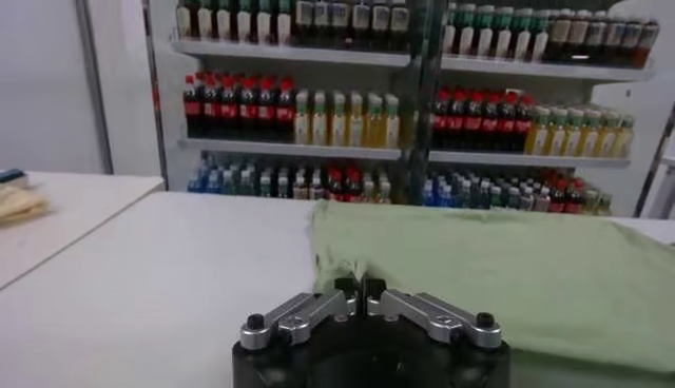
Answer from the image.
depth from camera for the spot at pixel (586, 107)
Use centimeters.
156.5 centimeters
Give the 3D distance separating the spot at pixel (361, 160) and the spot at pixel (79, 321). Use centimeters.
141.2 centimeters
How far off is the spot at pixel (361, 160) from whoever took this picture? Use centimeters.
165.1 centimeters
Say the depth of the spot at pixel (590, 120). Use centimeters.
142.2 centimeters
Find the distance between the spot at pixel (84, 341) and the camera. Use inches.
11.6 inches
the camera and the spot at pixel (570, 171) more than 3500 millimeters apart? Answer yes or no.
no
